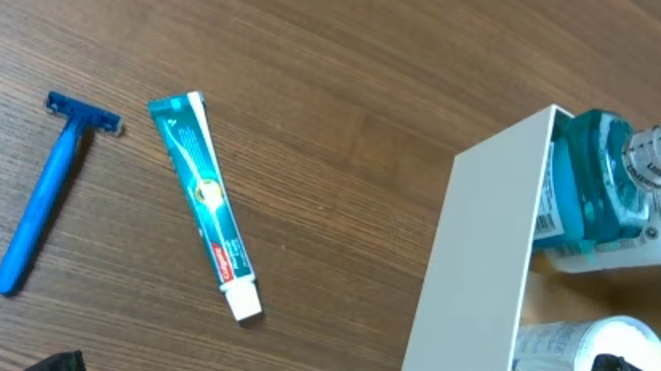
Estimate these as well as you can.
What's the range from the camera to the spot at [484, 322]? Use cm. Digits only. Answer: 28.3
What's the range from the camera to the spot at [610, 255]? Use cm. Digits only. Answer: 34.5
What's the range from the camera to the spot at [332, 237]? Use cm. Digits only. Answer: 34.9
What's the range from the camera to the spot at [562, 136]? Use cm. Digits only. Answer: 31.4
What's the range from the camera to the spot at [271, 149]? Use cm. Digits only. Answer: 34.9
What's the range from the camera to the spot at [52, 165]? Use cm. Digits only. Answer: 28.0
